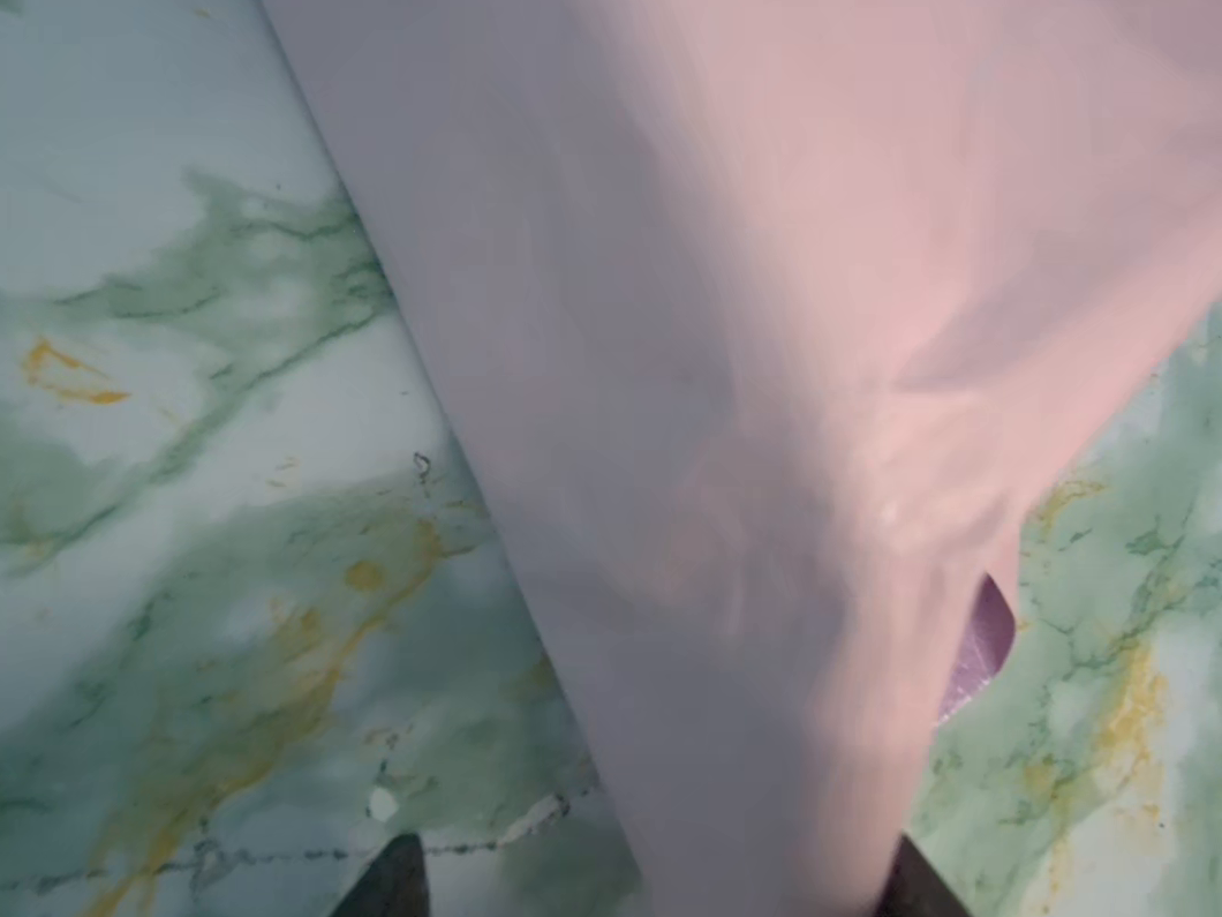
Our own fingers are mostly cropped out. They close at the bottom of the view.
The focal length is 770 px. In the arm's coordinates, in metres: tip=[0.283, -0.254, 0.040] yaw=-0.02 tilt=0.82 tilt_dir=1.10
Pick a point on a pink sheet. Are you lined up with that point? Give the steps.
Pink sheet: pixel (823, 105)
Where the gripper would land, going straight down: (561, 829)
Offset right in the picture ≈ -0.009 m (as if seen from straight overhead; perspective puts the point's pixel right of the landing spot)
Offset up in the picture ≈ 0.063 m
Picture right, in the arm's axes = (cos(yaw), sin(yaw)) = (cos(-0.02), sin(-0.02)) = (1.000, -0.020)
Picture up, in the arm's axes = (-sin(yaw), cos(yaw)) = (0.020, 1.000)
Move = offset right * picture right + offset up * picture up = -0.009 * (1.000, -0.020) + 0.063 * (0.020, 1.000) = (-0.008, 0.063) m
Goal = tip + move = (0.283, -0.254) + (-0.008, 0.063) = (0.275, -0.191) m
Length of the move = sqrt((-0.008)^2 + 0.063^2) = 0.064 m
Lined up (within 0.02 m)? 0.064 >= 0.02, so no
